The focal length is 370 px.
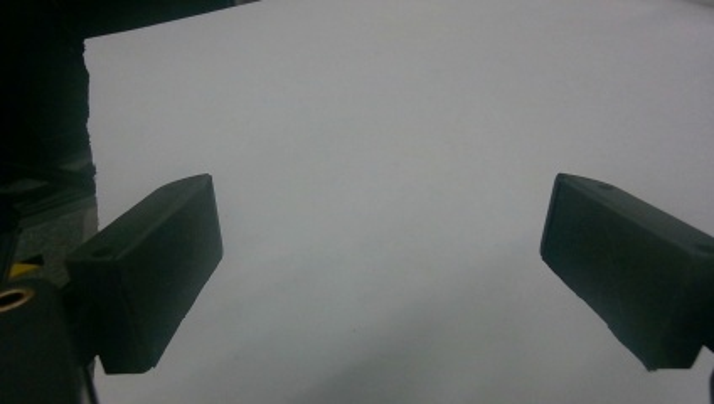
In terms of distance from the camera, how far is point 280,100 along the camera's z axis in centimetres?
25.0

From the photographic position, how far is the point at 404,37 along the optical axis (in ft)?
1.04

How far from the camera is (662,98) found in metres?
0.23

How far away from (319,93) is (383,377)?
193mm

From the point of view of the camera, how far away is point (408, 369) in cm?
11.9

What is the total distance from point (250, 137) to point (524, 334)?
17.6 centimetres

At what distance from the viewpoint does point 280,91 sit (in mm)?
259

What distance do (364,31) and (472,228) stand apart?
24.6cm

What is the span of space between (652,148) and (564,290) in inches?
4.49

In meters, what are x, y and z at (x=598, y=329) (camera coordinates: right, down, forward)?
(0.085, 0.045, 0.126)

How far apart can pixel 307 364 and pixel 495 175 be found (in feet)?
0.42

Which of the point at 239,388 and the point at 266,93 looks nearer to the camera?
the point at 239,388

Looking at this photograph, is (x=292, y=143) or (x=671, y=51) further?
(x=671, y=51)

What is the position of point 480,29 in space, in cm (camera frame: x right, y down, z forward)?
(11.1, -15.3, 32.2)

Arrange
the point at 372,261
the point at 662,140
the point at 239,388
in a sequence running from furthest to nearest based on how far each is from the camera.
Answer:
the point at 662,140
the point at 372,261
the point at 239,388

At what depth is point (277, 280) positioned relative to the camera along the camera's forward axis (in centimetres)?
14.6

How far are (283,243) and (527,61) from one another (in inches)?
9.09

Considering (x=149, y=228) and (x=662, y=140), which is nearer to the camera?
(x=149, y=228)

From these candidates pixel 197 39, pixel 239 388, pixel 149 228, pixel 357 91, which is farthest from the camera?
pixel 197 39

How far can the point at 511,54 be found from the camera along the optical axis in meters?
0.28

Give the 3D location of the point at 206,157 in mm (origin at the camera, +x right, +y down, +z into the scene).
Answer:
(-85, -25, 208)

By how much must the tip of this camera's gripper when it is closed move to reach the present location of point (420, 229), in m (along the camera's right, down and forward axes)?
(0.018, 0.006, 0.049)

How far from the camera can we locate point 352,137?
0.21 meters

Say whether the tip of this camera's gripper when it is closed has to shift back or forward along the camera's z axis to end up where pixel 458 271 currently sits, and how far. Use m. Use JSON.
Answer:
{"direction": "forward", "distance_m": 0.033}

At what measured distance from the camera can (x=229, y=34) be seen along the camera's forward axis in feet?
1.15

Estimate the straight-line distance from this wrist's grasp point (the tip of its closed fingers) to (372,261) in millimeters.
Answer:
42

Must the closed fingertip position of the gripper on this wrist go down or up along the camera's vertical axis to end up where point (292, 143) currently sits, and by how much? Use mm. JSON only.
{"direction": "up", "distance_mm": 40}
